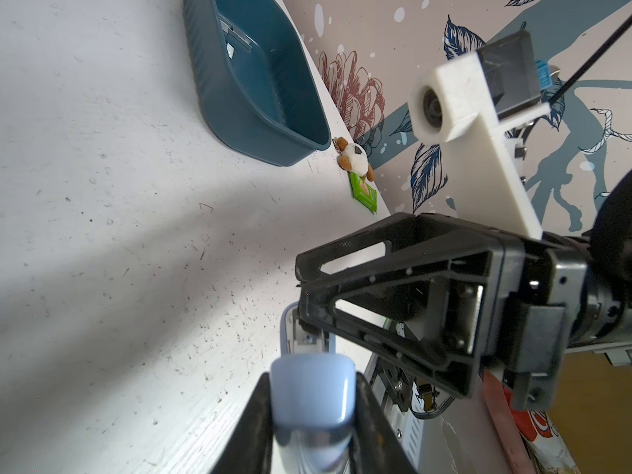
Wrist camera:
[request] Guess how far point (311, 388) is from the lens. (in cm)
[reply] 7.1 cm
[request] How far back from the lens is point (547, 168) (cm)?
[reply] 52.6 cm
[request] Please determine whether point (111, 81) is closer to the camera than point (600, 320).
[reply] No
[request] does point (227, 223) sit further than 20 cm away from the lens
[reply] Yes
[request] Which is farther from the spot the photo was taken from, point (600, 429) or point (147, 335)?
[reply] Point (600, 429)
